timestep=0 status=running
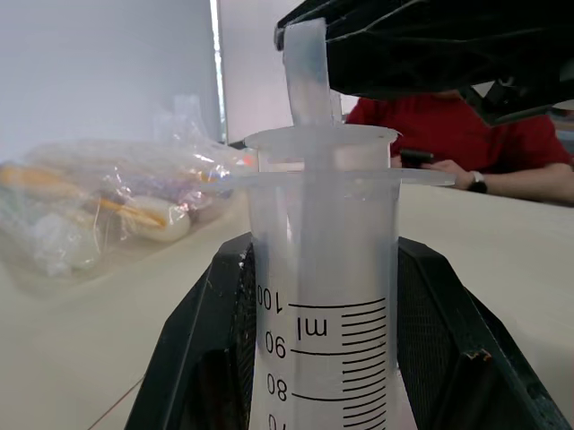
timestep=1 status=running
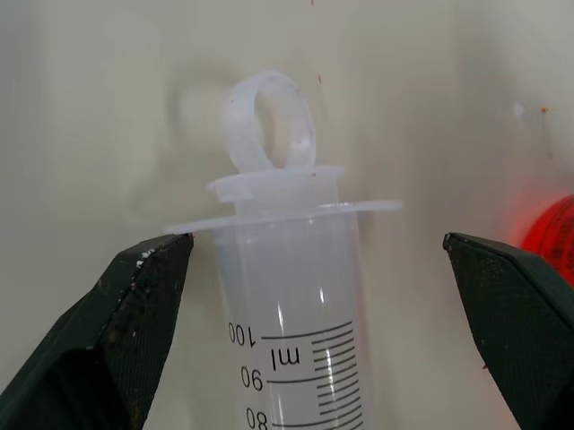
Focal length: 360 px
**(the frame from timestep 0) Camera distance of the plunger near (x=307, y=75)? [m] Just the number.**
0.078

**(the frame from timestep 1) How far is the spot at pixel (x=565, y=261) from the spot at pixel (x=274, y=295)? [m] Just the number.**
0.107

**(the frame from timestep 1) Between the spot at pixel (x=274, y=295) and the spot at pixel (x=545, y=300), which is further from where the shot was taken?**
spot at pixel (x=274, y=295)

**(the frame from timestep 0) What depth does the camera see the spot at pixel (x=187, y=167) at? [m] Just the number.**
0.465

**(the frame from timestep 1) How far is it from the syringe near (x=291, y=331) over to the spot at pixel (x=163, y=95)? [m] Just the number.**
0.074

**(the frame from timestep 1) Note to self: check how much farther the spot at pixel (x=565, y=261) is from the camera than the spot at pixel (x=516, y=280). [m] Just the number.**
0.052

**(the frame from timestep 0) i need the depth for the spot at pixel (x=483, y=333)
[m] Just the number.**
0.061

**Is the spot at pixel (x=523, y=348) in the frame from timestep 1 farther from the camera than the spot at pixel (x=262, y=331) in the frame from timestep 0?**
No

